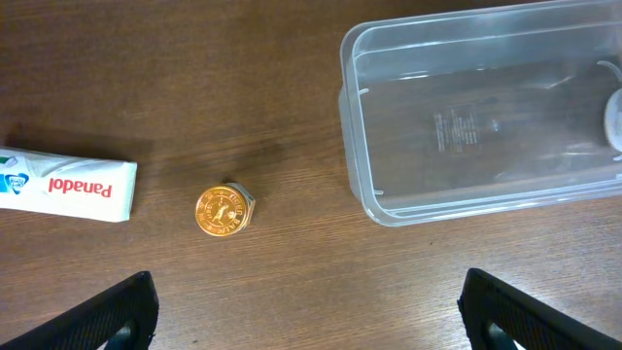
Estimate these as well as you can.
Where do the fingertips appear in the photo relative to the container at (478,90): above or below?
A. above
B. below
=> B
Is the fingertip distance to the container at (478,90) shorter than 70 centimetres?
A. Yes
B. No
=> A
